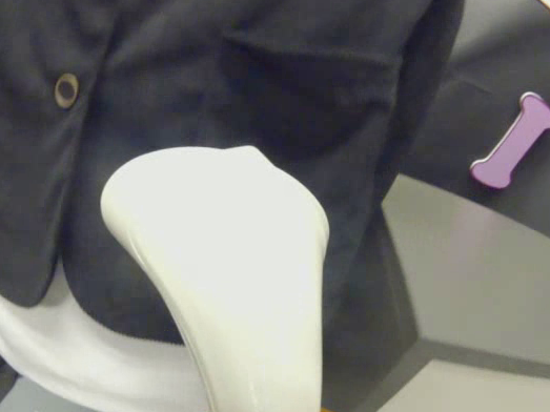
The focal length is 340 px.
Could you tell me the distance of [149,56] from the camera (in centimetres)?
16.0

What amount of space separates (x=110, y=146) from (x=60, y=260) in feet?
0.332

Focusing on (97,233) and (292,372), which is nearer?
(292,372)

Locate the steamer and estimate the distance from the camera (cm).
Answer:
(233, 314), 10.9 cm

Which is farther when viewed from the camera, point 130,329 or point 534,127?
point 534,127

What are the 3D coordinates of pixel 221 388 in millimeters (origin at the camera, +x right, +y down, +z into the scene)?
(-19, 70, 98)

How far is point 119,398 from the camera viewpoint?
25.6 cm

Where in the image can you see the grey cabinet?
(517, 314)

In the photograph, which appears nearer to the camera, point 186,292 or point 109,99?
point 186,292

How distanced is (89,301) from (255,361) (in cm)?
17.1

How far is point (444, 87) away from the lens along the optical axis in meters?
0.548

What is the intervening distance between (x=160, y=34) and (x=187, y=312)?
0.544 ft

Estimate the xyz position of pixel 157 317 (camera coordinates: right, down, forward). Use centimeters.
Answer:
(-8.5, 8.8, 21.7)

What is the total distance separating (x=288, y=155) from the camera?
7.18 inches

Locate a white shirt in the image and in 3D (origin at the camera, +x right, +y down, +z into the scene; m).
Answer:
[76, 356], at (-0.188, 0.148, 0.244)

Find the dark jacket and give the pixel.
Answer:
[181,61]

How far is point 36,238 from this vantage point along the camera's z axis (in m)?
0.188

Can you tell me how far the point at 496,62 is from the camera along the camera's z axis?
1.642 feet

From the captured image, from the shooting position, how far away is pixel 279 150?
0.181m

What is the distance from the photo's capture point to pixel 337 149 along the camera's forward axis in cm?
18.4

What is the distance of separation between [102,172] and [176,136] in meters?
0.051
